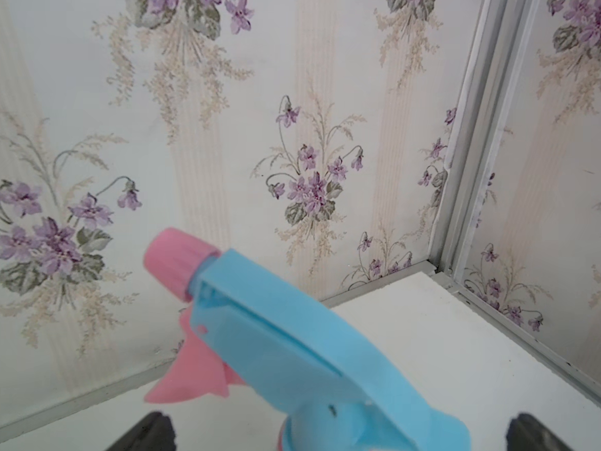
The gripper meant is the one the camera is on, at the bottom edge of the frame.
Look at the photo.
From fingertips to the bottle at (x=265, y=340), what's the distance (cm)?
3.3cm
